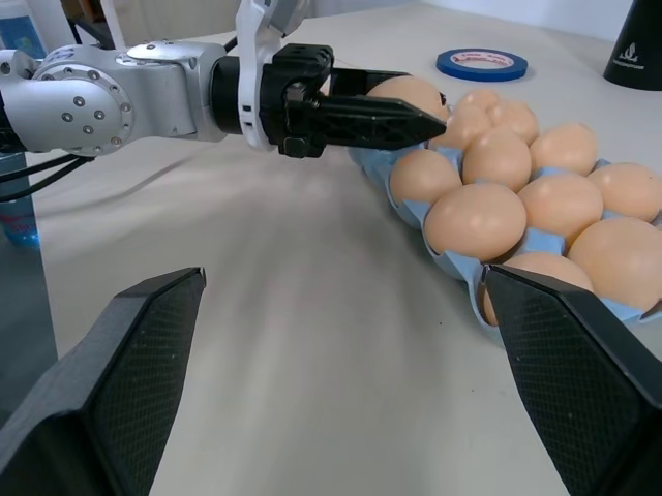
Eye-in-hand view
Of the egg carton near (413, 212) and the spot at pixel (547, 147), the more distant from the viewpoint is the spot at pixel (547, 147).
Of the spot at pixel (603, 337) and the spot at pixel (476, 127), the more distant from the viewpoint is the spot at pixel (476, 127).
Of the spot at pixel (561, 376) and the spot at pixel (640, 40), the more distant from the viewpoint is the spot at pixel (640, 40).
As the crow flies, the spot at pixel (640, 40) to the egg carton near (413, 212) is 436 millimetres.
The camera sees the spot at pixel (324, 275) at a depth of 238 millimetres.
